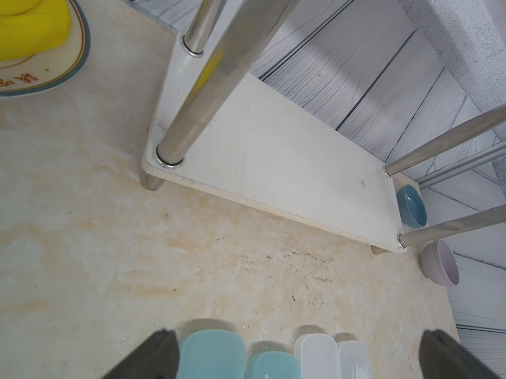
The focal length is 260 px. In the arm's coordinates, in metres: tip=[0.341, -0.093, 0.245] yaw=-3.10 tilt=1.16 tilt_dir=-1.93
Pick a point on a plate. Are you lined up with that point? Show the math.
Plate: pixel (30, 74)
Where the gripper would land, going straight down: (127, 350)
Offset right in the picture ≈ -0.151 m
Offset up in the picture ≈ 0.217 m
Picture right, in the arm's axes = (cos(yaw), sin(yaw)) = (cos(-3.10), sin(-3.10)) = (-0.999, -0.042)
Picture up, in the arm's axes = (-sin(yaw), cos(yaw)) = (0.042, -0.999)
Move = offset right × picture right + offset up × picture up = -0.151 × (-0.999, -0.042) + 0.217 × (0.042, -0.999) = (0.160, -0.210) m
New position = tip + move = (0.341, -0.093) + (0.160, -0.210) = (0.501, -0.303) m
Distance to move = √(0.160² + (-0.210)²) = 0.264 m
Lined up (within 0.02 m)? 0.264 ≥ 0.02, so no
